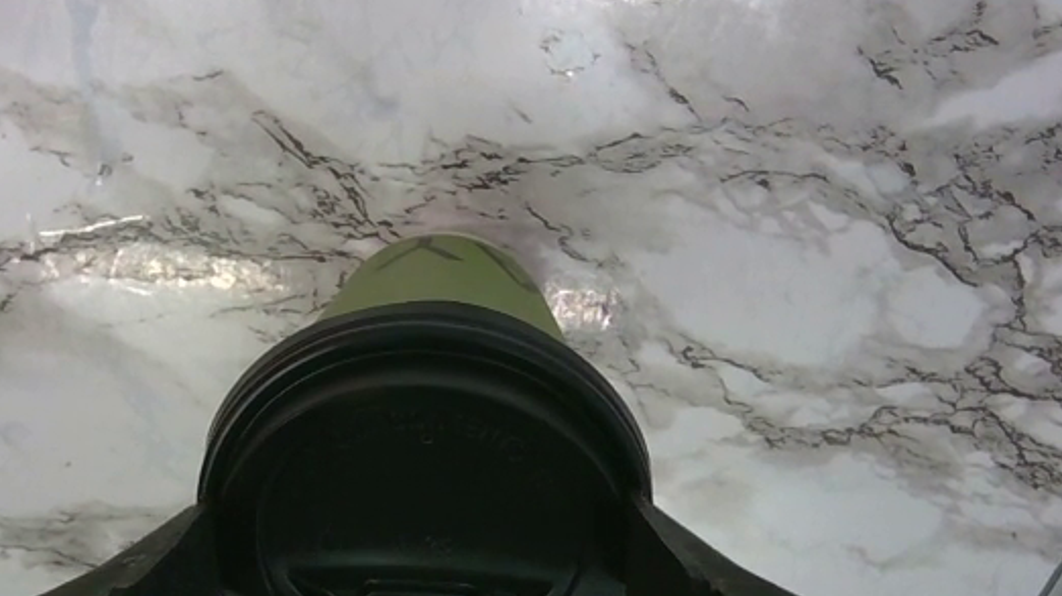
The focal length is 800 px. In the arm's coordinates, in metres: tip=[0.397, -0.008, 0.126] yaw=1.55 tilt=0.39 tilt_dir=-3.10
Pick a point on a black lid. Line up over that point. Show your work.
Black lid: at (422, 466)
Where the gripper would land: (424, 520)
Offset right in the image ≈ 0.001 m
Offset up in the image ≈ 0.014 m
Image right, in the arm's axes = (cos(yaw), sin(yaw)) = (cos(1.55), sin(1.55)) = (0.021, 1.000)
Image up, in the arm's axes = (-sin(yaw), cos(yaw)) = (-1.000, 0.021)
Move = offset right × image right + offset up × image up = 0.001 × (0.021, 1.000) + 0.014 × (-1.000, 0.021) = (-0.014, 0.001) m
Goal = tip + move = (0.397, -0.008) + (-0.014, 0.001) = (0.383, -0.007) m
Distance to move = √((-0.014)² + 0.001²) = 0.014 m
Lined up before the move (within 0.02 m)? 0.014 < 0.02, so yes
